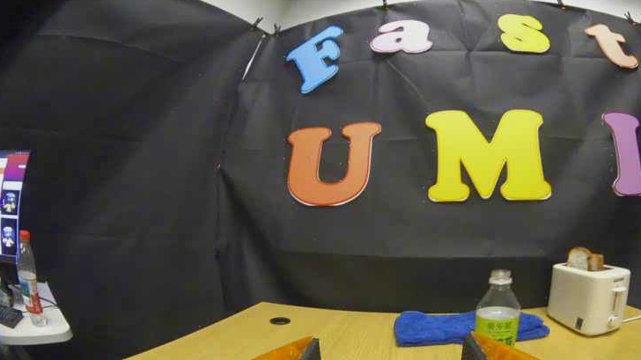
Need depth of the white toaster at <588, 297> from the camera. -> 28.9 cm
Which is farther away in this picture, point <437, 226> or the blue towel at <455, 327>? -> Point <437, 226>
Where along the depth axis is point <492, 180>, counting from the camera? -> 60.6 cm
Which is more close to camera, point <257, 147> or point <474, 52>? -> Point <474, 52>
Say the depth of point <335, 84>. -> 93.0 cm
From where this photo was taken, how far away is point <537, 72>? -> 60.3 cm
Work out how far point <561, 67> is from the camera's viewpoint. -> 55.7 cm
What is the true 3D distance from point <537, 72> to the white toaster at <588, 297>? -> 73.4 cm
